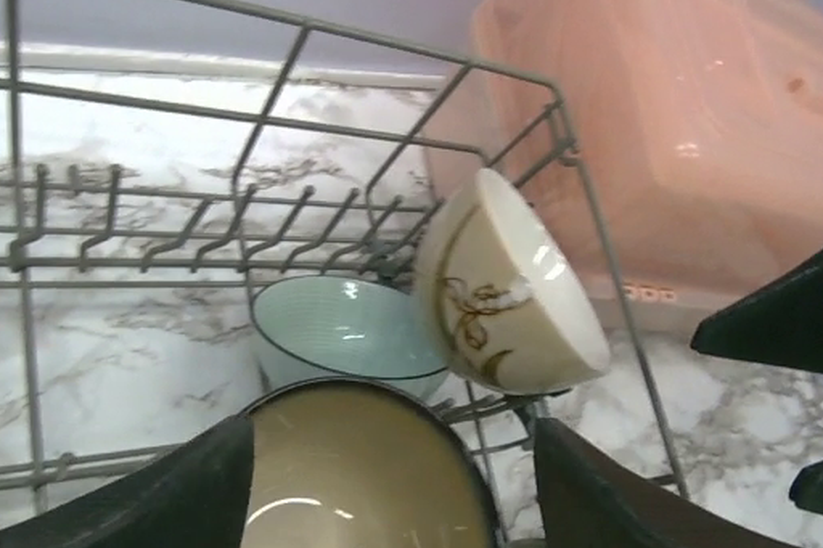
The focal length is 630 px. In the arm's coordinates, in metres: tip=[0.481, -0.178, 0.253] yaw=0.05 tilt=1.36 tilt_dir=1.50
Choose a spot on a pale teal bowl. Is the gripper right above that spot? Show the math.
Pale teal bowl: pixel (325, 327)
Where the gripper would land: (262, 513)
Offset right in the image ≈ 0.042 m
Offset up in the image ≈ 0.119 m
Image right, in the arm's axes = (cos(yaw), sin(yaw)) = (cos(0.05), sin(0.05)) = (0.999, 0.050)
Image up, in the arm's axes = (-sin(yaw), cos(yaw)) = (-0.050, 0.999)
Move = offset right · image right + offset up · image up = 0.042 · (0.999, 0.050) + 0.119 · (-0.050, 0.999) = (0.036, 0.121) m
Goal = tip + move = (0.481, -0.178) + (0.036, 0.121) = (0.517, -0.057) m
Length of the move = √(0.036² + 0.121²) = 0.126 m
Lined up (within 0.02 m)? 0.126 ≥ 0.02, so no
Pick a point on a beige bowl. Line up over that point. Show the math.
Beige bowl: pixel (507, 310)
Where the gripper would land: (262, 513)
Offset right in the image ≈ 0.082 m
Offset up in the image ≈ 0.085 m
Image right, in the arm's axes = (cos(yaw), sin(yaw)) = (cos(0.05), sin(0.05)) = (0.999, 0.050)
Image up, in the arm's axes = (-sin(yaw), cos(yaw)) = (-0.050, 0.999)
Move = offset right · image right + offset up · image up = 0.082 · (0.999, 0.050) + 0.085 · (-0.050, 0.999) = (0.078, 0.089) m
Goal = tip + move = (0.481, -0.178) + (0.078, 0.089) = (0.559, -0.089) m
Length of the move = √(0.078² + 0.089²) = 0.118 m
Already lined up (within 0.02 m)? 0.118 ≥ 0.02, so no
